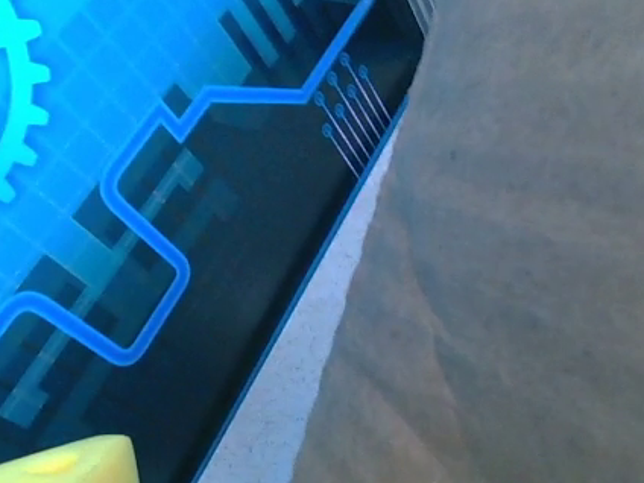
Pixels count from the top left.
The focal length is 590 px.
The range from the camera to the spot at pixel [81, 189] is 533 mm.
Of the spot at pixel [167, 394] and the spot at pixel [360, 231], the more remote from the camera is the spot at pixel [360, 231].
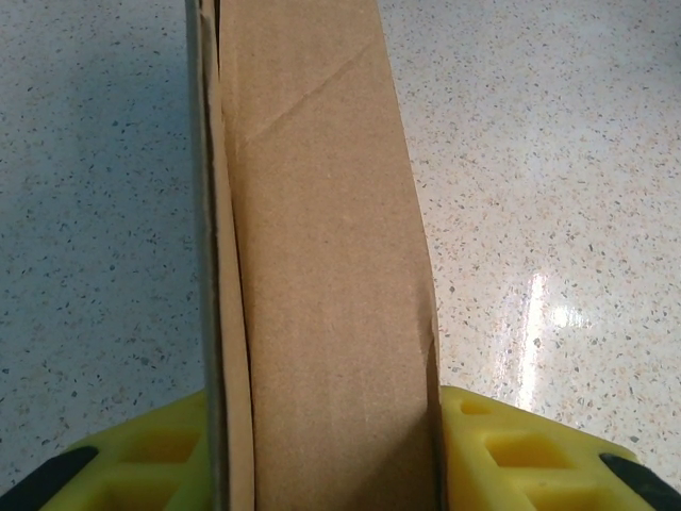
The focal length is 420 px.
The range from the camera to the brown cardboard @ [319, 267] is 83 mm.
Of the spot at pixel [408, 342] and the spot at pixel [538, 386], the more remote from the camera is the spot at pixel [538, 386].
